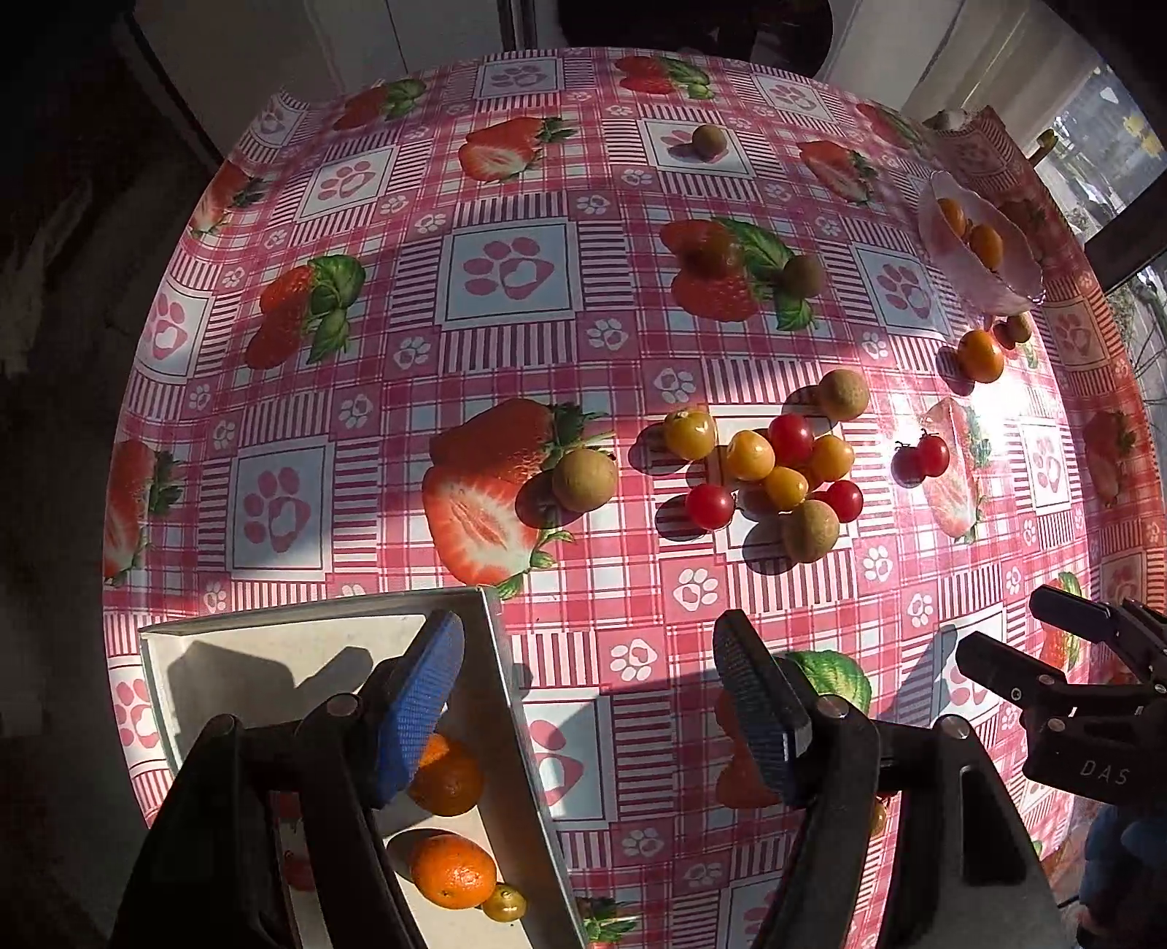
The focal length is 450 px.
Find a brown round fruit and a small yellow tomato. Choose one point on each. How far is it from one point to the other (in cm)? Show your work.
Brown round fruit: at (585, 476), depth ≈ 17.3 cm
Small yellow tomato: at (747, 456), depth ≈ 18.3 cm
Offset in the image plane ≈ 7.0 cm
Depth offset = 18.3 - 17.3 = 1.0 cm
Straight-line distance = sqrt(offset in the image plane^2 + depth offset^2) = sqrt(7.0^2 + 1.0^2) = 7.1 cm
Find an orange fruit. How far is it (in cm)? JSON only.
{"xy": [447, 782], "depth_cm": 14.1}
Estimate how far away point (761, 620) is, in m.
0.188
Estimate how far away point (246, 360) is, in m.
0.210
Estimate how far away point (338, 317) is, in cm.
21.2
